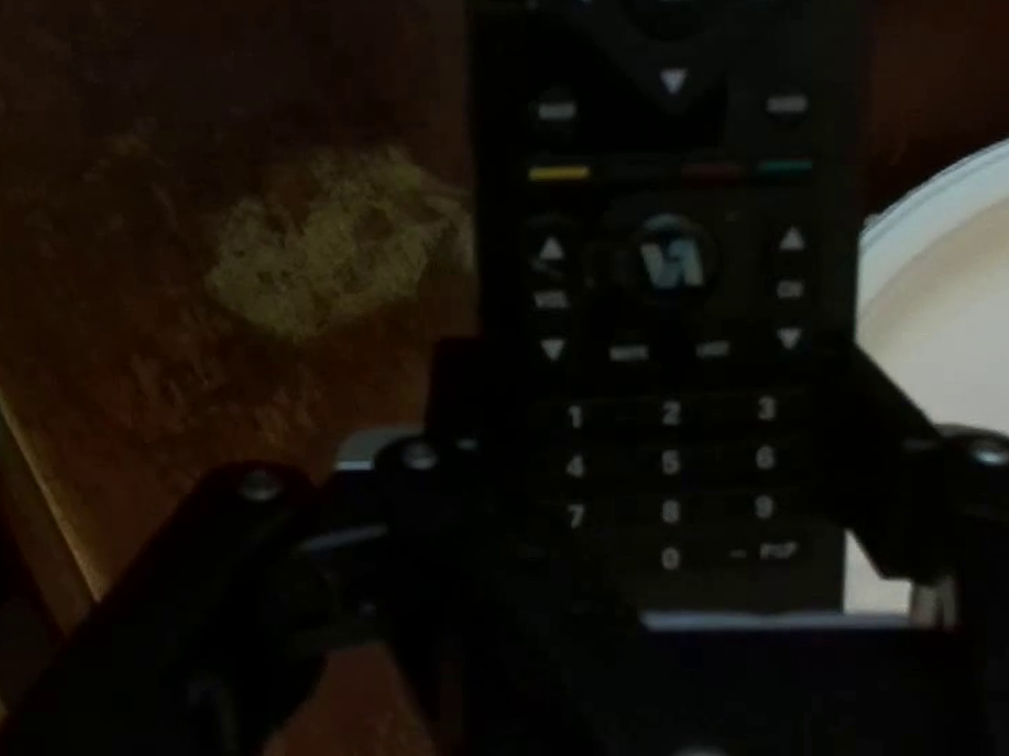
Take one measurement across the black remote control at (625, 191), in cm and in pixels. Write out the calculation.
True size ≈ 5.5 cm
Endpoints: (477, 191), (856, 191)
Size in the image = 856 - 477 = 379 px
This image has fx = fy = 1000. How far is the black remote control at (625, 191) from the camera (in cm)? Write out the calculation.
Depth = focal length * true size / size in the image = 1000 * 5.5 / 379 = 14.5 cm
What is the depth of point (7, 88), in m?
0.279
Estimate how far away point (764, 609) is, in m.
0.157
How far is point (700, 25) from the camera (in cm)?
14.2
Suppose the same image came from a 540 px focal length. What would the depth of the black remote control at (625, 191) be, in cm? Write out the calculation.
Depth = focal length * true size / size in the image = 540 * 5.5 / 379 = 7.8 cm
